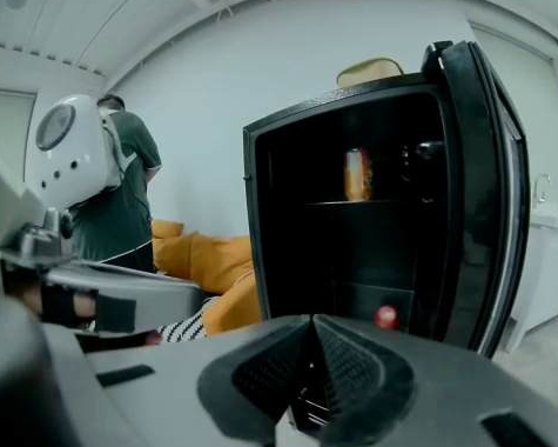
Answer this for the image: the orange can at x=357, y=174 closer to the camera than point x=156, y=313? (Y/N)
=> N
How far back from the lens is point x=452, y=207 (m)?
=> about 0.139 m
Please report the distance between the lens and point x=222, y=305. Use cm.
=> about 61.0 cm
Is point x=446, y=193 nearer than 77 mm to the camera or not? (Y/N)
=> N
